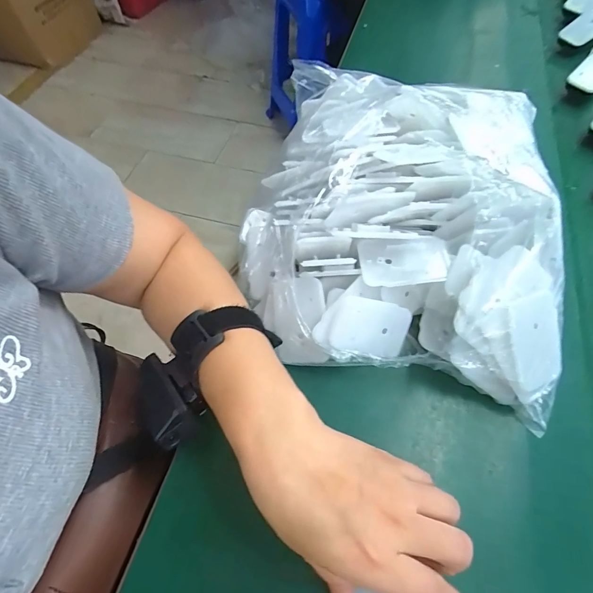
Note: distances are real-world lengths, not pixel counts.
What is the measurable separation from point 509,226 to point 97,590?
0.405 meters

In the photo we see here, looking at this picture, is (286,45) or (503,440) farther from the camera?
(286,45)

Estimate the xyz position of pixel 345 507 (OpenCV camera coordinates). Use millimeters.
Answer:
(26, 109, 186)

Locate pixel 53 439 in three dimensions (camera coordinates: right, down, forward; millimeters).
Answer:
(-126, 74, 185)

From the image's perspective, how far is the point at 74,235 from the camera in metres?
0.200

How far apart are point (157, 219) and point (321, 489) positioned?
0.716 ft

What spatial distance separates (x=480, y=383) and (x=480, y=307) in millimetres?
64

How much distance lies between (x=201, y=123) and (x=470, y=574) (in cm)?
179.0

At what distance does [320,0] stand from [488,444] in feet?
3.839

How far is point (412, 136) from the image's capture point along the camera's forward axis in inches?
12.22

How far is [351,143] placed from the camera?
11.88 inches

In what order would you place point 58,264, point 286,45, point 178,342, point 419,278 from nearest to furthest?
1. point 58,264
2. point 178,342
3. point 419,278
4. point 286,45

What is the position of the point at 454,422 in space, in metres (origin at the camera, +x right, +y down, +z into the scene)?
(0.121, 0.097, 0.274)

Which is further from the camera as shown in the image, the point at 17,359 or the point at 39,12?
the point at 39,12

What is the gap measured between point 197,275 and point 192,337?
5.8cm

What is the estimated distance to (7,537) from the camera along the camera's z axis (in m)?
0.167

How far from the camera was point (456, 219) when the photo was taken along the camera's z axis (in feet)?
0.934

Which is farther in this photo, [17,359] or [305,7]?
[305,7]

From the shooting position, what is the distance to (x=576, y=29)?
0.497 meters

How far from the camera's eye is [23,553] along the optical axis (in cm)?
17.5

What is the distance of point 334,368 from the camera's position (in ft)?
0.956

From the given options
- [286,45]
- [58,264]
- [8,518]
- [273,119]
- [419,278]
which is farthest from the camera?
[273,119]

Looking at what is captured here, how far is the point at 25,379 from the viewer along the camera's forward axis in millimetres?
175
